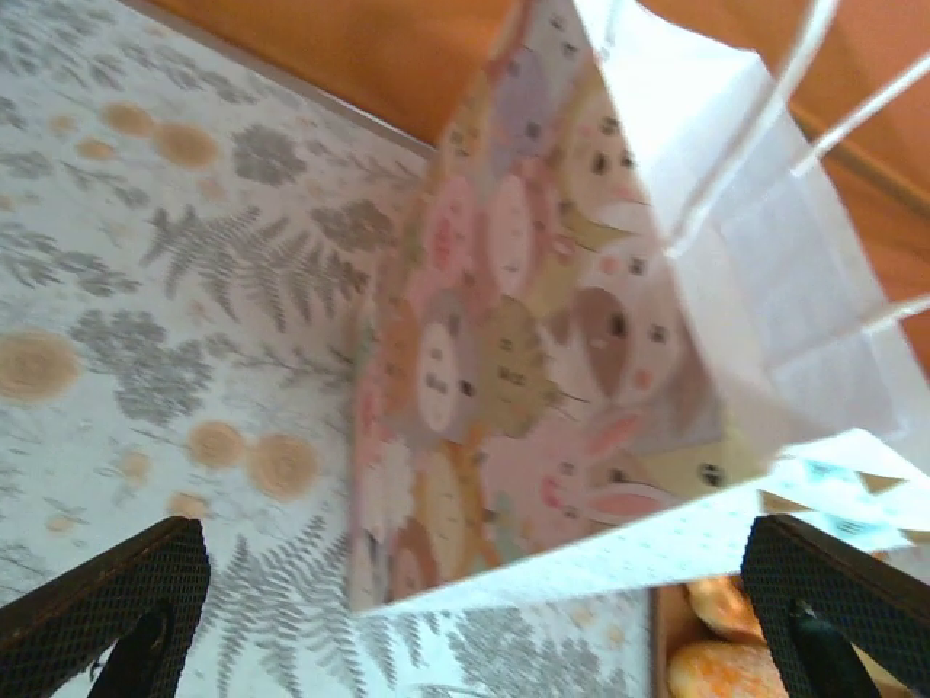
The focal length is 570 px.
Input: What left-right shift would put the TCP in line with the paper bag near (x=583, y=399)? [centimetres]
Output: Right: 3.3 cm.
Input: How far forward, along the gripper's axis, is the paper bag near (x=583, y=399) from the tips of the jaws? [centimetres]
Output: 7.4 cm.
